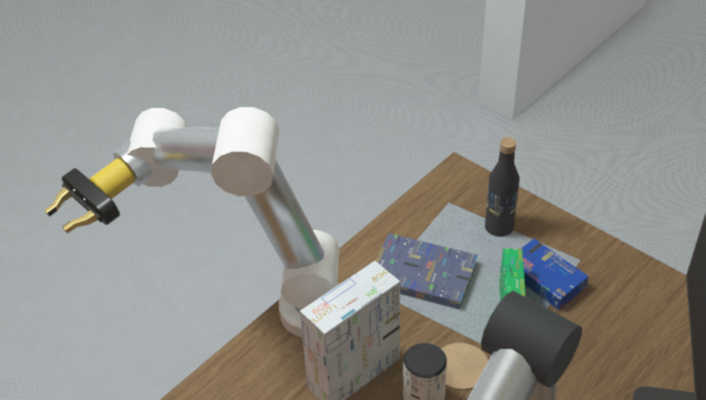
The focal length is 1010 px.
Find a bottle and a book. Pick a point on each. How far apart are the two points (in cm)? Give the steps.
Bottle: at (503, 192), depth ≈ 198.3 cm
Book: at (428, 269), depth ≈ 198.2 cm
Difference across the image ≈ 21.2 cm
Depth difference = 198.3 - 198.2 = 0.1 cm
Total distance = √(difference across the image² + depth difference²) = √(21.2² + 0.1²) = 21.2 cm
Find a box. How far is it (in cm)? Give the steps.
Pixel: (351, 333)
Edge pixels: (306, 366), (399, 303)
Span in the image = √((399 - 306)² + (366 - 303)²) = 112 px
Real span ≈ 19.5 cm
Distance from the camera = focal length × real span / span in the image = 1010 × 19.5 / 112 = 175.8 cm
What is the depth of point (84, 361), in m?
2.688
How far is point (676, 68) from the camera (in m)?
3.531
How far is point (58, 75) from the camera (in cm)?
359.3
